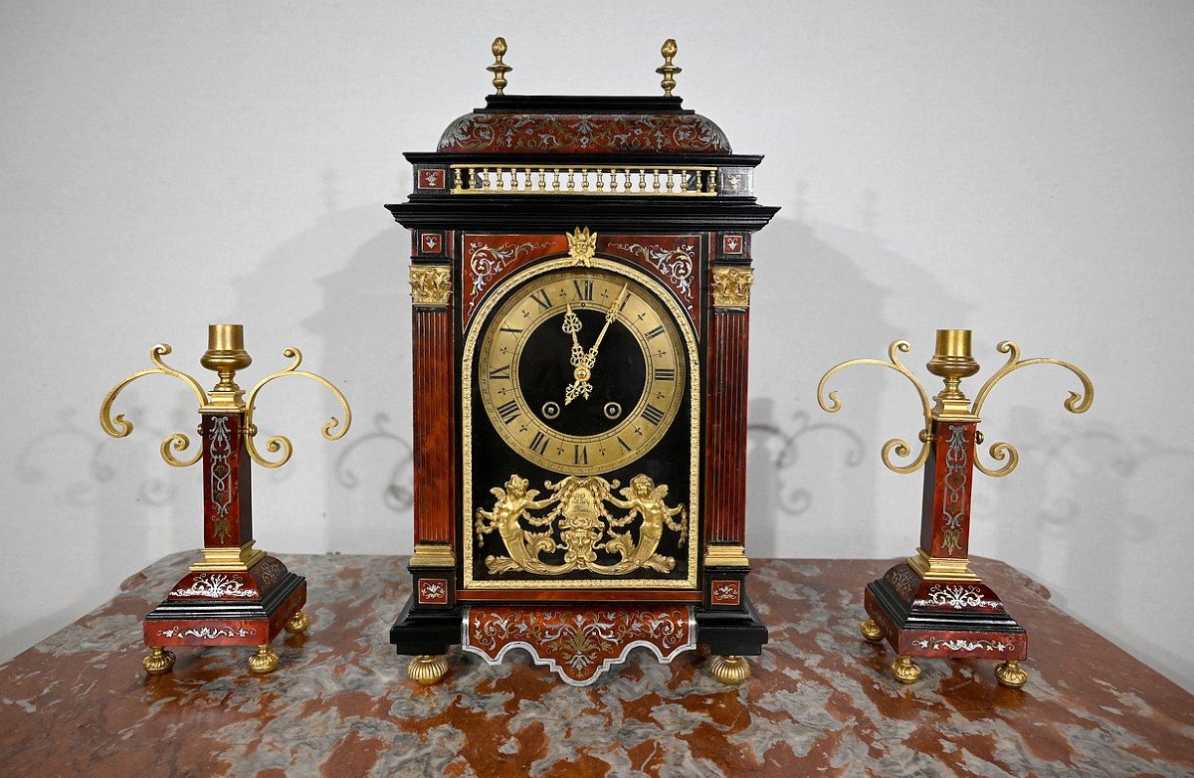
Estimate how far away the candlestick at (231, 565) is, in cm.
71.7
